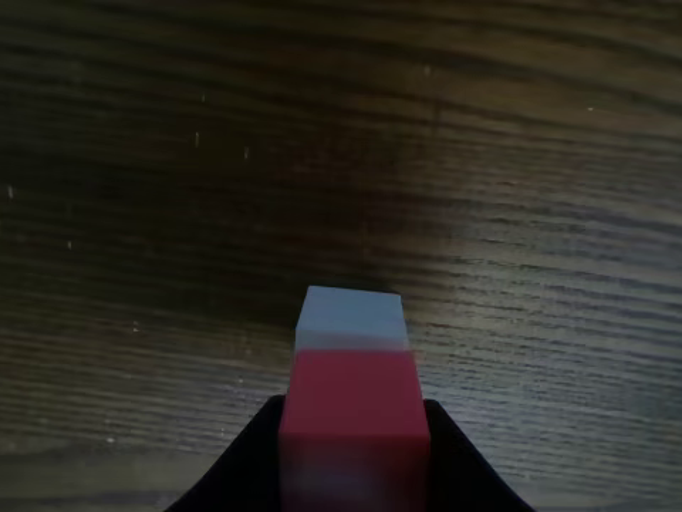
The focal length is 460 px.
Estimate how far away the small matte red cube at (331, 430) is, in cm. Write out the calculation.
True size ≈ 2.5 cm
Endpoints: (280, 430), (426, 430)
Apparent size = 426 - 280 = 146 px
Distance from the camera = focal length × true size / apparent size = 460 × 2.5 / 146 = 7.9 cm
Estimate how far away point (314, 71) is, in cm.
11.3
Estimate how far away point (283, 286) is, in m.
0.130
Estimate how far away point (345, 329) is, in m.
0.111
